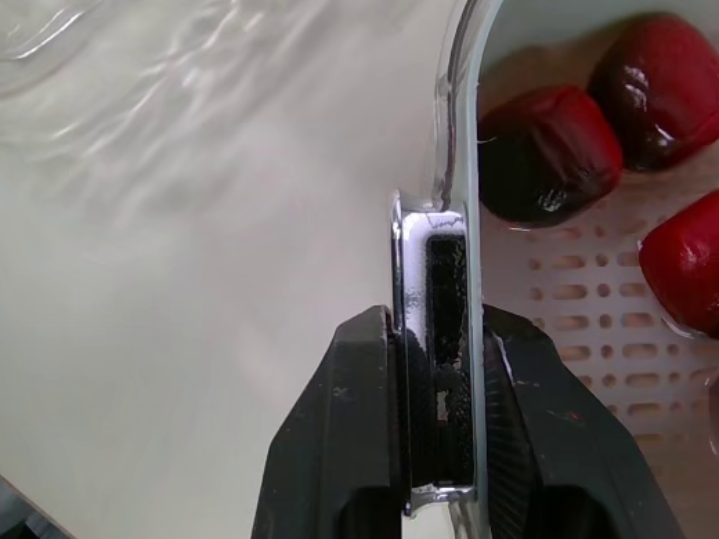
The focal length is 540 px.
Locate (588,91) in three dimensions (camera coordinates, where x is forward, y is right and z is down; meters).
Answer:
(0.121, 0.052, -0.040)

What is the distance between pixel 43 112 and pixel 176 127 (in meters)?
0.04

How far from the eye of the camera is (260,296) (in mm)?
148

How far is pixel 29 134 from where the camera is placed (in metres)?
0.15

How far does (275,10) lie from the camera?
0.15m

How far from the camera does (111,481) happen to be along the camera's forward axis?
0.14 meters

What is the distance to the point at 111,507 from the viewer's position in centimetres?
14.5

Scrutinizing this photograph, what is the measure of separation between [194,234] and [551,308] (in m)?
0.10

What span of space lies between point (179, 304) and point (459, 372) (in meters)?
0.10

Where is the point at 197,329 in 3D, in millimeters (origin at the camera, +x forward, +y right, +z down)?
(148, -44, 16)

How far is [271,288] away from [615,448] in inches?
4.06

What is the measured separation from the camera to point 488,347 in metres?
0.08

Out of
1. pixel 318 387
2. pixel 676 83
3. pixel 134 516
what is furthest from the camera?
pixel 134 516

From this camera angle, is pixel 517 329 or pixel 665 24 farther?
pixel 665 24

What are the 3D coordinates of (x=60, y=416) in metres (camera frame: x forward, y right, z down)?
(0.147, -0.080, 0.039)

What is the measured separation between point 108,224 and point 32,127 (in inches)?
1.33

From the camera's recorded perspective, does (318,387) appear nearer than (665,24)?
Yes

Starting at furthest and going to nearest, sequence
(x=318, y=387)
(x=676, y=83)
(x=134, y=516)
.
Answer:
(x=134, y=516)
(x=676, y=83)
(x=318, y=387)

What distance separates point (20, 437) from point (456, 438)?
12.8cm

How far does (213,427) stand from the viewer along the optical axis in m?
0.15

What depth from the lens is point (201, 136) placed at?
0.15 meters

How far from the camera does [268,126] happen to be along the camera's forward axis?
0.15m

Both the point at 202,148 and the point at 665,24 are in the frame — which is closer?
the point at 665,24
